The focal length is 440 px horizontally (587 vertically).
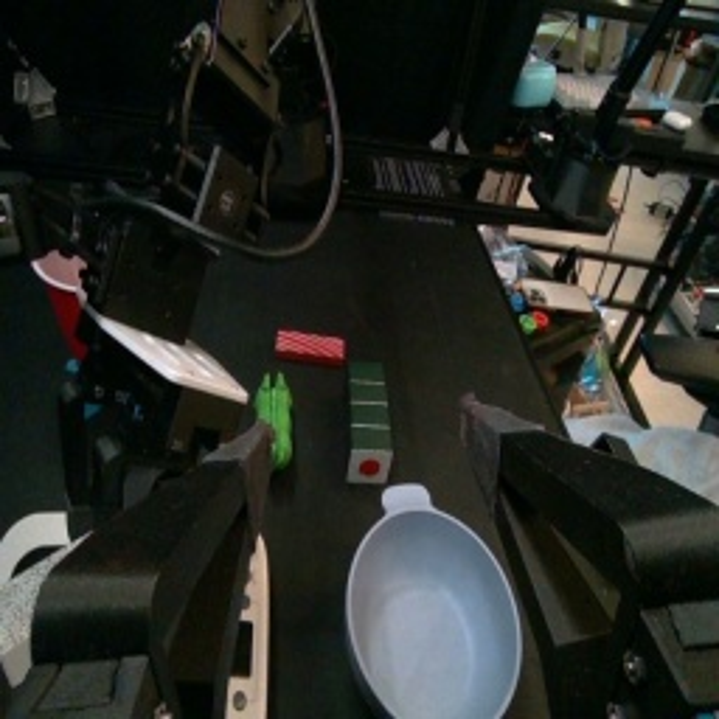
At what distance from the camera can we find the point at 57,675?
0.07 meters

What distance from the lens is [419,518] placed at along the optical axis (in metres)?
0.35

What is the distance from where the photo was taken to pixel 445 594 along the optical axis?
1.196 ft

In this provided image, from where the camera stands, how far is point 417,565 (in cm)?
36.5

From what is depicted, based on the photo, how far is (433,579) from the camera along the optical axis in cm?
36.6
